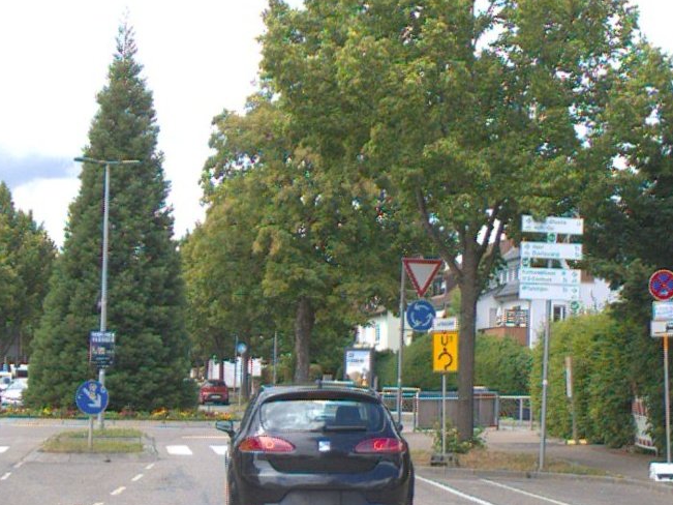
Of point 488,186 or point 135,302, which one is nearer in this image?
point 488,186

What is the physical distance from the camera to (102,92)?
55277 mm

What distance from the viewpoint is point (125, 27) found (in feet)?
183

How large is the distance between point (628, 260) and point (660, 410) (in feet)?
9.39

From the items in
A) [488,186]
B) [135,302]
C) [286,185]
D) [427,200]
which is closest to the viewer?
[488,186]

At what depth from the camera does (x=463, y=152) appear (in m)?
28.0

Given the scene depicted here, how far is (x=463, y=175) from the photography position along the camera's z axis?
27.5 m

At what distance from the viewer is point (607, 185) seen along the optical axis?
2879cm

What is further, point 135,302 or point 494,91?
point 135,302

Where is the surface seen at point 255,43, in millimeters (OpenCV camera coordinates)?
(-1485, -3627, 30937)

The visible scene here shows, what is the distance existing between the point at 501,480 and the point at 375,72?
21.1 feet

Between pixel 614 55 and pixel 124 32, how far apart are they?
94.1 feet

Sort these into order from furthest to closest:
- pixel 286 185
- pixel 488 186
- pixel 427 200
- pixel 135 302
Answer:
pixel 286 185 → pixel 135 302 → pixel 427 200 → pixel 488 186

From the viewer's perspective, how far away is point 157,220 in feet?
180

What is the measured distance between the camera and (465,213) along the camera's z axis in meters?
27.2

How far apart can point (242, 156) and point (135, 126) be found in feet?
71.6

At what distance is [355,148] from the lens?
29.9 meters

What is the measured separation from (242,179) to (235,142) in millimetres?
1846

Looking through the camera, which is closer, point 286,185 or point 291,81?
point 291,81

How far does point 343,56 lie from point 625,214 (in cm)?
642

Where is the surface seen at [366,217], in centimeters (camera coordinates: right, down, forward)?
(134, -150, 7757)

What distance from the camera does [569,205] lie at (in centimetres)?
3100

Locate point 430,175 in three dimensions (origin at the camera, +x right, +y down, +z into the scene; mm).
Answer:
(1538, -1196, 27556)
